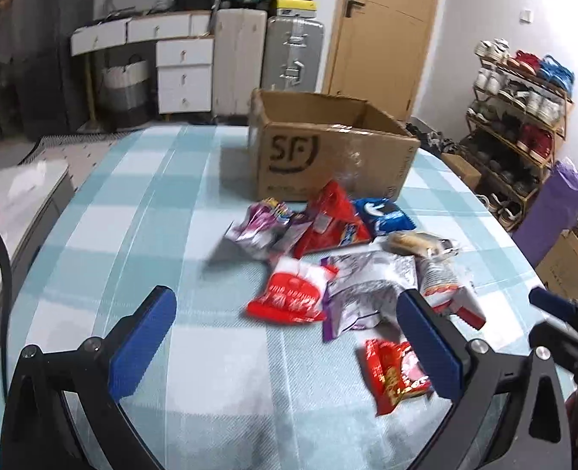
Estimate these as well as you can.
Which of these is closer to the viewer: point <432, 12> or point <161, 430>?
Answer:
point <161, 430>
Distance, point <253, 10> to point <161, 430>? Measure in inches.
Answer:
75
How far is point <253, 10> from where the picture was taken? Measure in inches.
Answer:
49
closer to camera: point <347, 57> or point <441, 385>?
Answer:
point <441, 385>
What's the range from the camera to point <327, 332>? Measure in inches.
Answer:
10
Point <398, 281> — depth? Measure in inches.
Answer:
10
